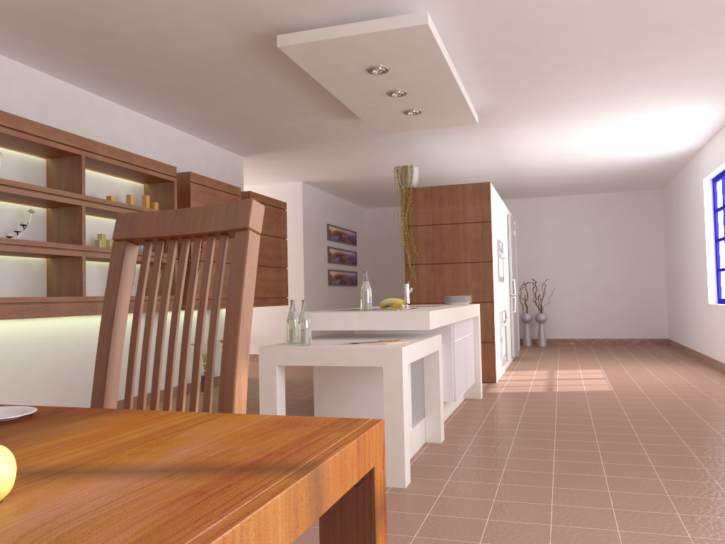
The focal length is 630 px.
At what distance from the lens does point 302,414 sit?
4.76 m

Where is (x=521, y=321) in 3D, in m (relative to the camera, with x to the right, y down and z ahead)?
(2.71, 0.85, 10.72)

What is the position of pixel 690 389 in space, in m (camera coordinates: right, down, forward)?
(2.88, 1.03, 5.51)

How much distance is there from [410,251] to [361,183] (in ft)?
9.09

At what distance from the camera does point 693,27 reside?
387cm

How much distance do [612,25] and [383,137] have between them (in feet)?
9.46

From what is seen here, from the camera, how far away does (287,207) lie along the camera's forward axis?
8814mm

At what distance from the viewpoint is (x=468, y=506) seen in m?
2.62

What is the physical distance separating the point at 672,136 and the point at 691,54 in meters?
2.51

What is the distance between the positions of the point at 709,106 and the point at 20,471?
247 inches

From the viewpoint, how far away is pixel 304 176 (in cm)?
838

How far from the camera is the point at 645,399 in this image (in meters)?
5.10

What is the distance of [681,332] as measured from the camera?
890cm

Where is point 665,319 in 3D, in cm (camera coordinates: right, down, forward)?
(484, 76, 1005)

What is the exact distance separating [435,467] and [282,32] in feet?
8.76

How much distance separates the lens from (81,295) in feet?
13.7

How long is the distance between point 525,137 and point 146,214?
5857 mm

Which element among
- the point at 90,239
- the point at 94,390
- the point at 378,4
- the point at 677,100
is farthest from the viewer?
the point at 677,100

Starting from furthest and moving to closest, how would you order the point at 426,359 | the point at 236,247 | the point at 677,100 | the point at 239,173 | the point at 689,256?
1. the point at 689,256
2. the point at 239,173
3. the point at 677,100
4. the point at 426,359
5. the point at 236,247

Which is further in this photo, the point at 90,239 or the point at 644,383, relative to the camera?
the point at 644,383

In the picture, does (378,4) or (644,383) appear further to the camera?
(644,383)

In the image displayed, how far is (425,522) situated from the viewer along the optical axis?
245 cm

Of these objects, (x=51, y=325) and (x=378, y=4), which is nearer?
(x=378, y=4)
